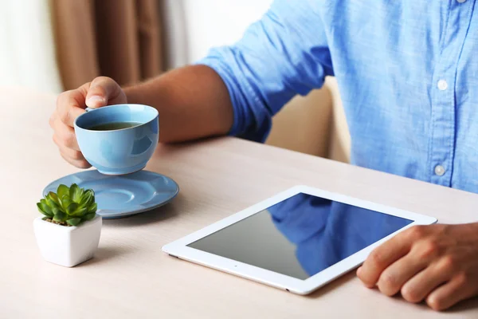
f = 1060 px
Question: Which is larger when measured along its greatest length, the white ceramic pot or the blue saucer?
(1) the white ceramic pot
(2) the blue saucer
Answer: 2

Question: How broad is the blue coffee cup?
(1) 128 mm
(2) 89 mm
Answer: 2

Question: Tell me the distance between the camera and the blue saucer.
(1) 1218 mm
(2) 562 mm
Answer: 1

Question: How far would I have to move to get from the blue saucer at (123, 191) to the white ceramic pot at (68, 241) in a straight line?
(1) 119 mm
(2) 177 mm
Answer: 2

